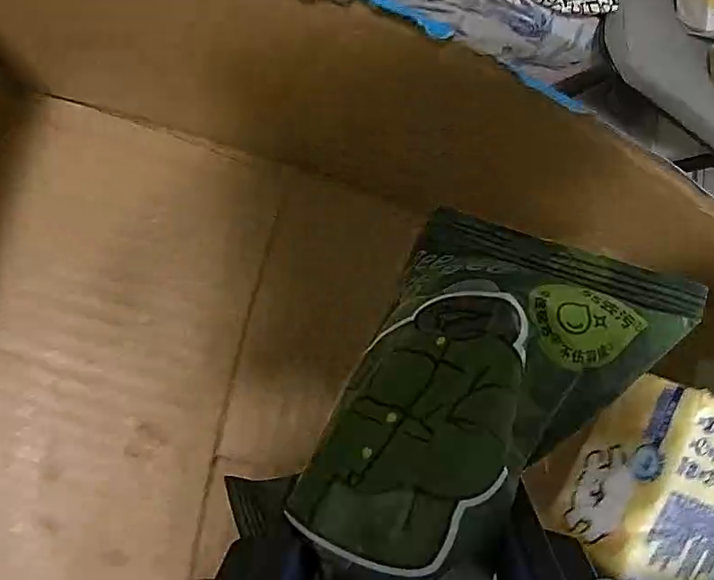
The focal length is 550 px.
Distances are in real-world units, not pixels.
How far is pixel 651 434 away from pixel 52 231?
196 mm

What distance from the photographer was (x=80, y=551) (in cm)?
17.3

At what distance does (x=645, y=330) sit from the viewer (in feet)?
0.336

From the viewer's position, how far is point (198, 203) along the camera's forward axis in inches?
7.53

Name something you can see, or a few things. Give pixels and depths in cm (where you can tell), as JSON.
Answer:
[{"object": "open cardboard box", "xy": [56, 31]}, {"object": "dark green soft pouch", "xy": [451, 435], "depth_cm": 9.3}, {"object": "yellow tissue pack", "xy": [675, 480], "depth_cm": 10.6}]

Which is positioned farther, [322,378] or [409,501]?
[322,378]

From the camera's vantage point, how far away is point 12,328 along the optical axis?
17.0 centimetres

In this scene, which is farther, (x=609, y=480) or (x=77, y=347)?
(x=77, y=347)

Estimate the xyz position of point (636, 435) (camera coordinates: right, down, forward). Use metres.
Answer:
(0.066, 0.034, 0.116)

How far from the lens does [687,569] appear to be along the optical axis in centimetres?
10.6

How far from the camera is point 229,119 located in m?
0.171

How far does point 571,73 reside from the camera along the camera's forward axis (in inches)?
31.24

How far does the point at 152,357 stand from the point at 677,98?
80.6 centimetres

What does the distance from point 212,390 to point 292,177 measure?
8.3cm

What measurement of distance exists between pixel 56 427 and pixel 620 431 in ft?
0.598

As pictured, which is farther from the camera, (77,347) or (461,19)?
(461,19)

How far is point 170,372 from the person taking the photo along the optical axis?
0.186 m

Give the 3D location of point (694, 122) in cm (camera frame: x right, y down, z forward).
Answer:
(51.7, -27.8, 71.8)
